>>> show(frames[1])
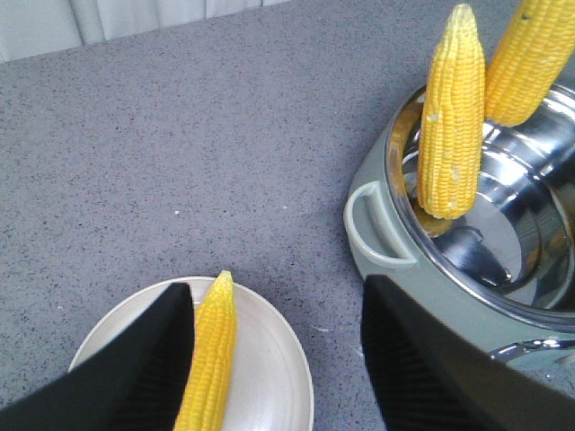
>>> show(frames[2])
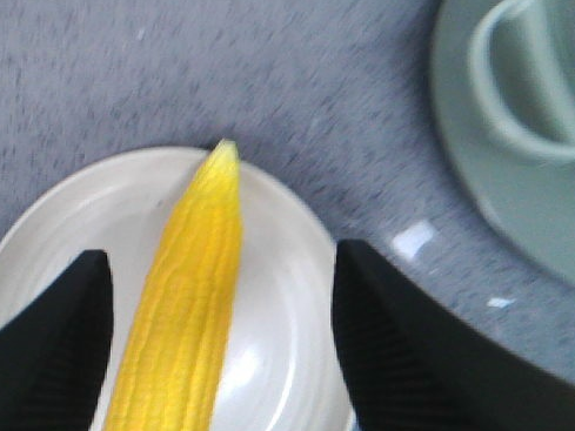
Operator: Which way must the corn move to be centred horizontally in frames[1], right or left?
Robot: left
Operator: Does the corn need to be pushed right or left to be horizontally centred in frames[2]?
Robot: right
